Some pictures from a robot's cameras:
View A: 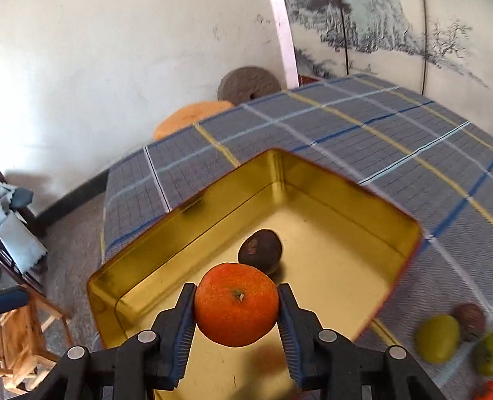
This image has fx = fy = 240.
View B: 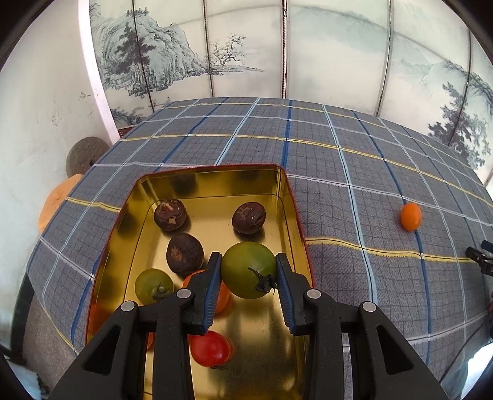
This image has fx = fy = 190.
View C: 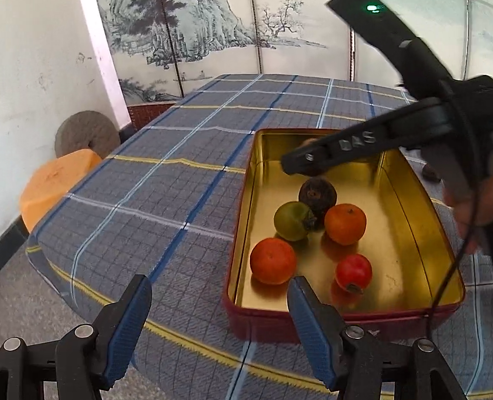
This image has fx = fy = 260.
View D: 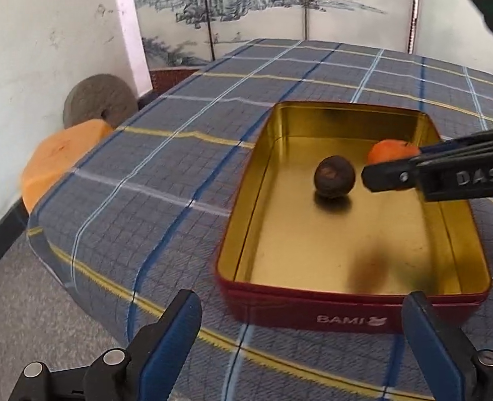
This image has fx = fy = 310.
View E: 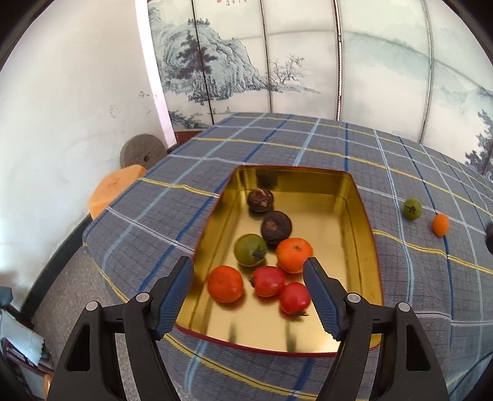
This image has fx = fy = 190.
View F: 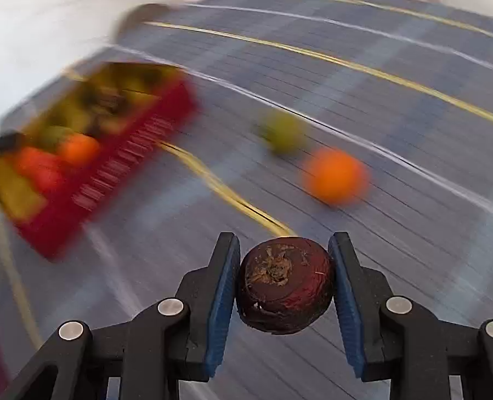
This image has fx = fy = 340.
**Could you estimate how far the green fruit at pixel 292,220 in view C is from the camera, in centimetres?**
around 22.3 centimetres

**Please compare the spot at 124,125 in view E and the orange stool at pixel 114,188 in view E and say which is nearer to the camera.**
the orange stool at pixel 114,188 in view E

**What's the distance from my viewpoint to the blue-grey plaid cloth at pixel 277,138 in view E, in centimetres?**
around 46.4 centimetres

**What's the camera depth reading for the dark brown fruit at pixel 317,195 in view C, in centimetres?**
around 25.3 centimetres

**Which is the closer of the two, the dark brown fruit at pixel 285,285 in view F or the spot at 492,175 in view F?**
the dark brown fruit at pixel 285,285 in view F

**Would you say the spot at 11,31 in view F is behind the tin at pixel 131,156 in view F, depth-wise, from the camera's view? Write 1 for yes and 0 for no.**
1

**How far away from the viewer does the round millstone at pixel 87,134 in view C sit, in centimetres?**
around 136.4 centimetres

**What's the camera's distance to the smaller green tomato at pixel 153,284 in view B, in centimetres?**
around 13.5 centimetres

